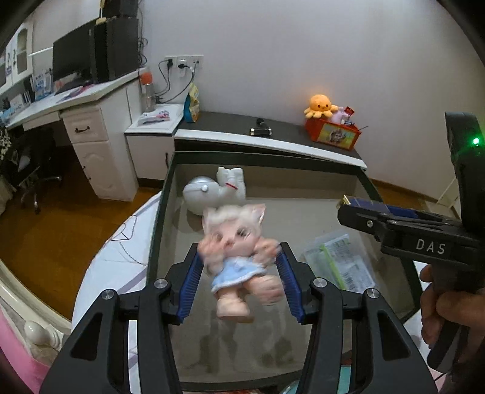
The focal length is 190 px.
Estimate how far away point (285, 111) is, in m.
1.125
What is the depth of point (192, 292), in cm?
8.4
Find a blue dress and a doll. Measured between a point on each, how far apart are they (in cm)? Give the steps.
Blue dress: at (238, 270), depth ≈ 9.4 cm
Doll: at (235, 252), depth ≈ 10.0 cm
Difference across the image ≈ 0.9 cm
Depth difference = 10.0 - 9.4 = 0.6 cm
Distance = sqrt(difference across the image^2 + depth difference^2) = sqrt(0.9^2 + 0.6^2) = 1.1 cm
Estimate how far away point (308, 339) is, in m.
0.134
